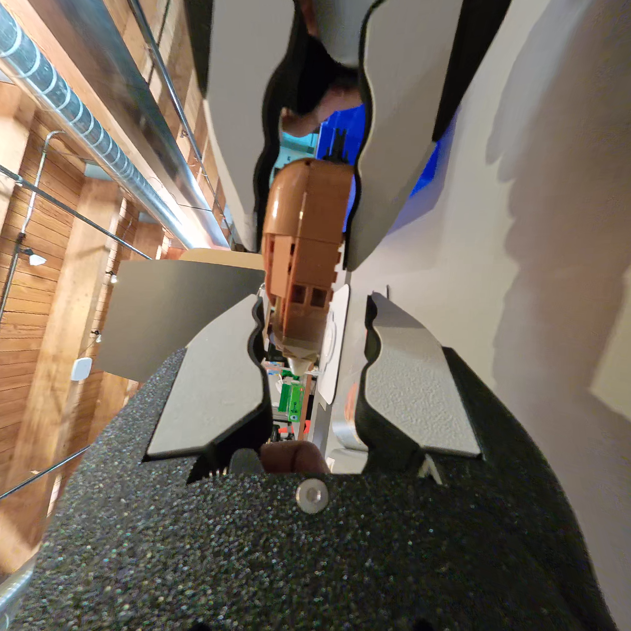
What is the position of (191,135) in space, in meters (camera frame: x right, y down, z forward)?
(-2.101, -3.049, 4.494)

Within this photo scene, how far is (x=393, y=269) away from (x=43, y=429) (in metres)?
4.21

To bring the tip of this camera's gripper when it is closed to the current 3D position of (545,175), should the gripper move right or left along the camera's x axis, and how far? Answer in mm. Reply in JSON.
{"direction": "right", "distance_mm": 119}

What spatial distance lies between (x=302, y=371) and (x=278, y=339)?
0.079 feet

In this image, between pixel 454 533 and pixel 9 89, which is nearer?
pixel 454 533

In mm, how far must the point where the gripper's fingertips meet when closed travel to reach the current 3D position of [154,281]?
630

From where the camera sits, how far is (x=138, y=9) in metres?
2.84

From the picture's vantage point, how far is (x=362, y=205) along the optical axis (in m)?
0.10

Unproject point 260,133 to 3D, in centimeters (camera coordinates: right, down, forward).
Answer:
(-2.0, -6.6, 9.5)

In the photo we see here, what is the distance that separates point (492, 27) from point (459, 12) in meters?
0.01

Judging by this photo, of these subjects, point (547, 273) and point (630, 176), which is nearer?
point (630, 176)

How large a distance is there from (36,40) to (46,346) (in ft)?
8.95

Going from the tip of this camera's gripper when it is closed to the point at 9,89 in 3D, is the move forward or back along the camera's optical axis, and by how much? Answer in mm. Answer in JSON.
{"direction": "forward", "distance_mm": 1800}

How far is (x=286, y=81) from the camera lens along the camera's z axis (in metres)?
0.10

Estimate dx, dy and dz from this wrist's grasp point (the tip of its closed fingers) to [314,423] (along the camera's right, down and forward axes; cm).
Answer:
(-0.2, 25.9, 46.7)

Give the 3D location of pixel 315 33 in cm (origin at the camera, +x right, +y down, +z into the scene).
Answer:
(0.0, -11.7, 11.0)

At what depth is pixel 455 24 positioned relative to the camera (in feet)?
0.25

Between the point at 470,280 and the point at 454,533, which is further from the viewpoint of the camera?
the point at 470,280

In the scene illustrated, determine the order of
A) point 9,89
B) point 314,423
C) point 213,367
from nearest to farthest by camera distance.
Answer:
point 213,367 → point 314,423 → point 9,89

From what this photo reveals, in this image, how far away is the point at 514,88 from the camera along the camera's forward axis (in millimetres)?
168

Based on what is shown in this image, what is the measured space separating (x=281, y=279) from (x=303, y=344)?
0.03 meters

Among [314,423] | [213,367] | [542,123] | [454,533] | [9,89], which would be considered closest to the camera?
[454,533]

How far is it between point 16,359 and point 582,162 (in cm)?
412.4

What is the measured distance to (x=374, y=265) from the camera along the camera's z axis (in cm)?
37.7

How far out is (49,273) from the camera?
2.89m

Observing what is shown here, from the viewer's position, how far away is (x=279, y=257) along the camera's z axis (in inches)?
3.97

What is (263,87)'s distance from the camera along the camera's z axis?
9.0cm
